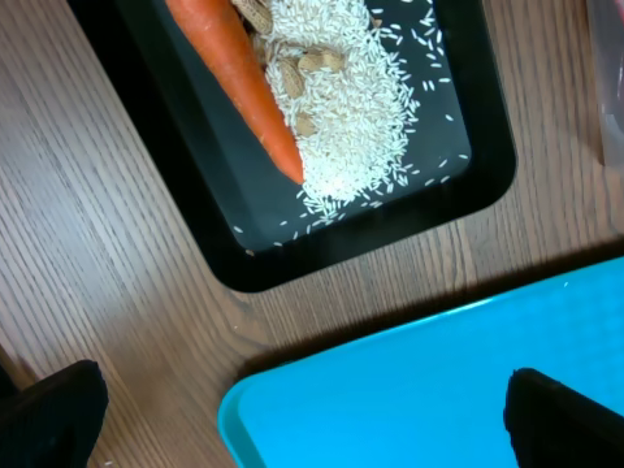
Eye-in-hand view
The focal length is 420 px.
Operator: How far away does the spot at (100,198) sit from the point where this was shot?
1: 18.9 cm 2: 28.0 cm
Robot: 2
Operator: whether the spot at (450,394) is farther from the viewer than the spot at (129,212)
1: No 2: Yes
Robot: 2
Operator: Need depth of the black tray near (278,265) from the camera.
1: 28.2 cm 2: 19.0 cm
Robot: 1
Operator: From where this photo was taken, how far away is the spot at (5,320)?
1: 199.1 cm 2: 31.2 cm 3: 107.3 cm 4: 57.8 cm
Robot: 2
